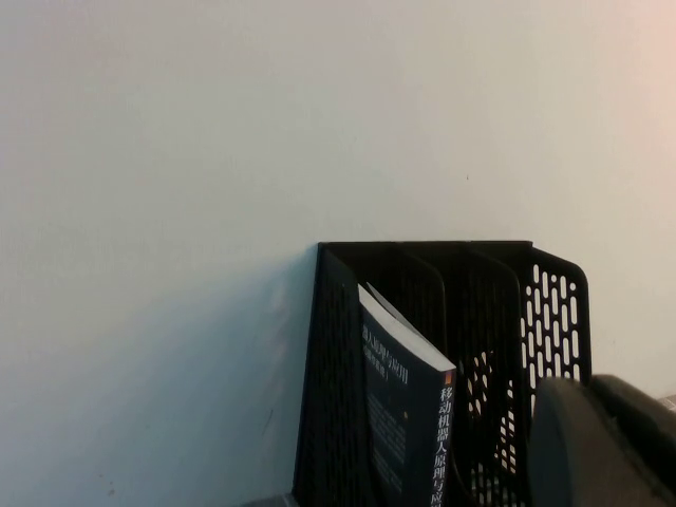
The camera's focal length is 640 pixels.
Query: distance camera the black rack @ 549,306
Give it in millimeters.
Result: ~694 millimeters
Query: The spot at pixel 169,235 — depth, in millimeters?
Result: ~531 millimeters
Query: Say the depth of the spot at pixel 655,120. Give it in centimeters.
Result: ~78.0 centimeters
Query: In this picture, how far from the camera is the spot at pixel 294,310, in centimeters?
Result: ~61.5 centimeters
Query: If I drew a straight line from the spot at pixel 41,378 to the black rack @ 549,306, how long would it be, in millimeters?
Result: ~503 millimeters
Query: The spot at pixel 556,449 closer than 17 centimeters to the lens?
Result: Yep
